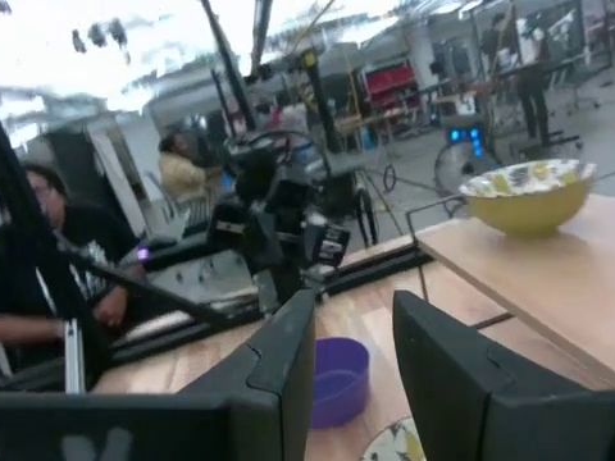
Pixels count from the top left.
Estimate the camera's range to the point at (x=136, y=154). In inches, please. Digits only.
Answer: 156.6
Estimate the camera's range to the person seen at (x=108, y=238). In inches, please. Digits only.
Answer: 60.4
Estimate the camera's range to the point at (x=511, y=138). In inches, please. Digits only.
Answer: 158.2
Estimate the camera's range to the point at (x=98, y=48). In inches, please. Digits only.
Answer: 146.3
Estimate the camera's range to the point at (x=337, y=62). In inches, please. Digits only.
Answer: 156.4
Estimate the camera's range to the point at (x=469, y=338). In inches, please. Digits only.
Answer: 3.0
